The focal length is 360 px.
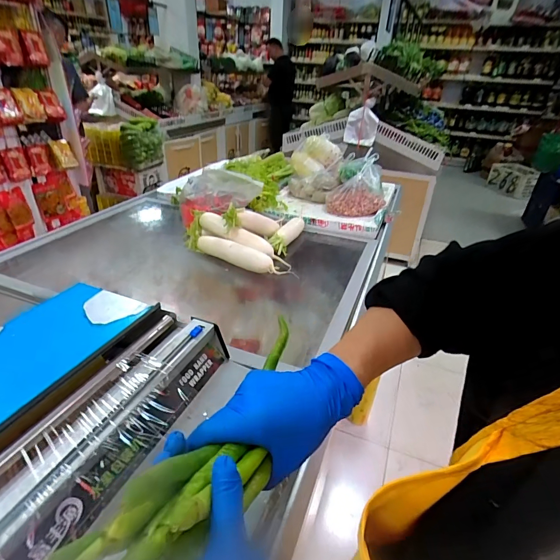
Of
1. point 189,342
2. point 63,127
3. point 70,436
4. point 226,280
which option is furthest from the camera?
point 63,127

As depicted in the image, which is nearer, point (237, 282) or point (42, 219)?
point (237, 282)

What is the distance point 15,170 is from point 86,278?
1.210m

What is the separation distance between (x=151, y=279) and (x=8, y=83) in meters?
1.576

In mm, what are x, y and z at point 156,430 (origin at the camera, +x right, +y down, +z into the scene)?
(-149, 183, 434)

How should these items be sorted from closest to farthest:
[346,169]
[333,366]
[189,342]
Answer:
[333,366] → [189,342] → [346,169]

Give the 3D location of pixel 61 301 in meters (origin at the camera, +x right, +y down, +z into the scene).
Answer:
(-0.343, 0.033, 0.561)

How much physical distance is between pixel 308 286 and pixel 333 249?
151 mm

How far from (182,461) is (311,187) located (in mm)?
1388

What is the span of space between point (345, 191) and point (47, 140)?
5.634 ft

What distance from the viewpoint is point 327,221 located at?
1.249 metres

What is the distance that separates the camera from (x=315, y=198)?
4.913 ft

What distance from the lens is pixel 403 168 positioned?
8.622 ft

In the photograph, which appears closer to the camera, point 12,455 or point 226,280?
point 12,455

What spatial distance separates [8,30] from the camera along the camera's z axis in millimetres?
1718

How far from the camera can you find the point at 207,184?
1238mm

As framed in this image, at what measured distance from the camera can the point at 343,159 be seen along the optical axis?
1.605 m

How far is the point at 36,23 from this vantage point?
1.800m

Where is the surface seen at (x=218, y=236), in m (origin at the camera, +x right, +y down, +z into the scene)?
(-0.182, -0.127, 1.051)

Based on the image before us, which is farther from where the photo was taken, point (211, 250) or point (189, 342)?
point (211, 250)

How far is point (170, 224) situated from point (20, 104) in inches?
48.01

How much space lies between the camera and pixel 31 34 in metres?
1.800

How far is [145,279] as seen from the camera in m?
1.033
